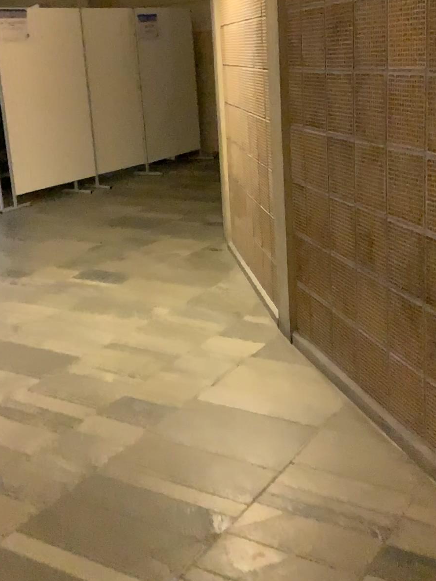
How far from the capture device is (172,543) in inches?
95.8

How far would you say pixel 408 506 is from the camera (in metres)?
2.54

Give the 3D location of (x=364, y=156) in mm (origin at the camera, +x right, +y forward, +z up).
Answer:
(534, 2852, 489)

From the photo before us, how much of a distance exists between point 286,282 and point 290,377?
57cm

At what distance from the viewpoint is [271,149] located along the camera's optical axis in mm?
3925

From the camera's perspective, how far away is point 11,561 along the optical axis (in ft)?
7.83

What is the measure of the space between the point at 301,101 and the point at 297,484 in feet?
5.26

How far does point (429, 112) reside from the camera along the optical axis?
93.4 inches

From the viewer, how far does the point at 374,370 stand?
121 inches

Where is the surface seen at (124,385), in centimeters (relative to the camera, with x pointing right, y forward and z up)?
(-42, 355, -42)

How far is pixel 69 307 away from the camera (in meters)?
4.64

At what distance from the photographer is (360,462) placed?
110 inches

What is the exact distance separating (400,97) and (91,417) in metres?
1.76

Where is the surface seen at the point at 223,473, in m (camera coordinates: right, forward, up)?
(0.02, 2.79, -0.64)

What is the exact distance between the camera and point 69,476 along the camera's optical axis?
9.27 feet
